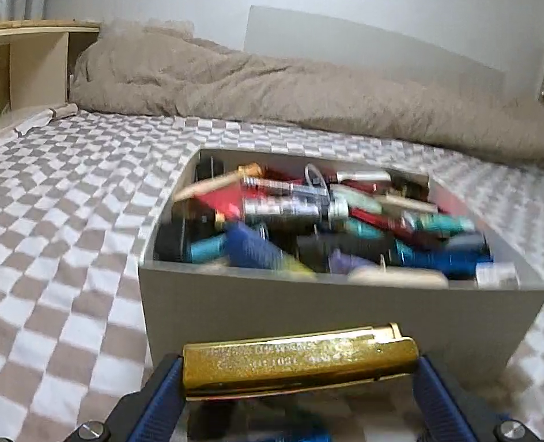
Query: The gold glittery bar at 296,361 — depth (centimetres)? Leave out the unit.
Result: 10.5
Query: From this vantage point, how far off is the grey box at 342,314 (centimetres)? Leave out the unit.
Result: 20.2
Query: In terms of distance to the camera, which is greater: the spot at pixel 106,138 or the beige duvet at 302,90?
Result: beige duvet at 302,90
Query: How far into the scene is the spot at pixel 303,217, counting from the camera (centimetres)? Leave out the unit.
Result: 25.3
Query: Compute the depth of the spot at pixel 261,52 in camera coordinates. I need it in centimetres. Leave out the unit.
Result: 126.6
